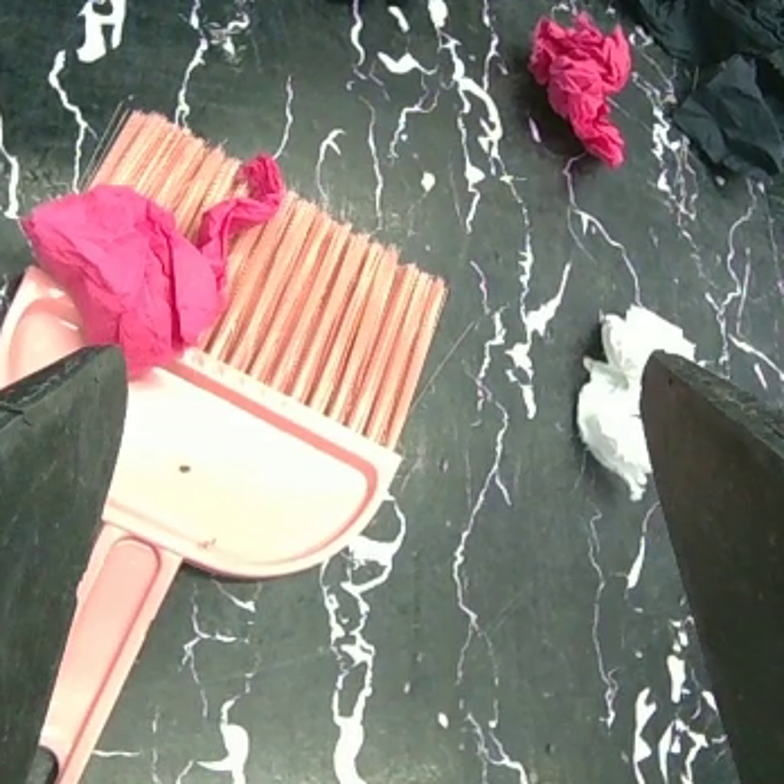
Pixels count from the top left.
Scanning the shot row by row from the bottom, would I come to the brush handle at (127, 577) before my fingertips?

yes

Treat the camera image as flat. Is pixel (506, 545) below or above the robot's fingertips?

below

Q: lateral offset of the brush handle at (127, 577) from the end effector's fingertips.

6.8 centimeters left

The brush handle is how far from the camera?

about 22.9 centimeters

